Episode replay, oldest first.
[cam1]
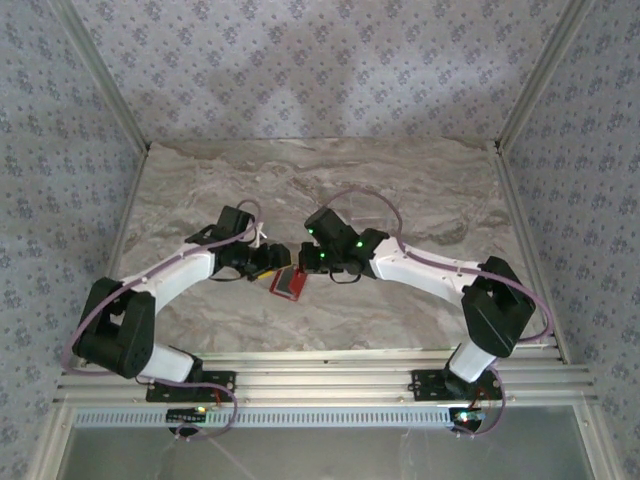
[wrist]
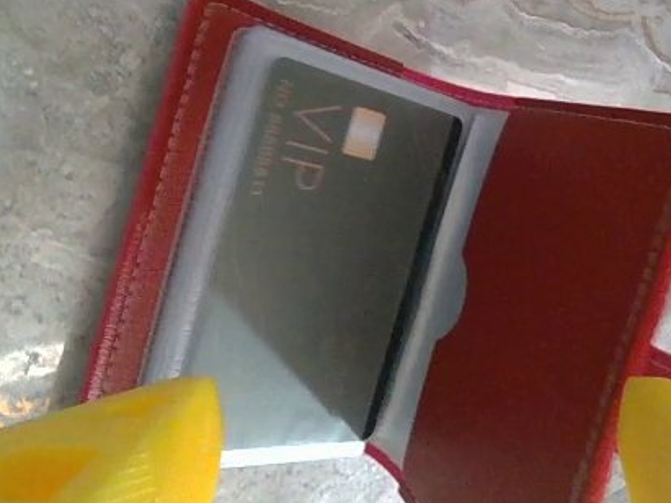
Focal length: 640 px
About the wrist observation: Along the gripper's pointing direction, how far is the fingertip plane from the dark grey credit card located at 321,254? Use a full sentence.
Moving straight along its axis, the tool tip reaches the level of the dark grey credit card located at 321,254 after 5.2 cm.
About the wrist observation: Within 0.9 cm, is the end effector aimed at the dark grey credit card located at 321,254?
no
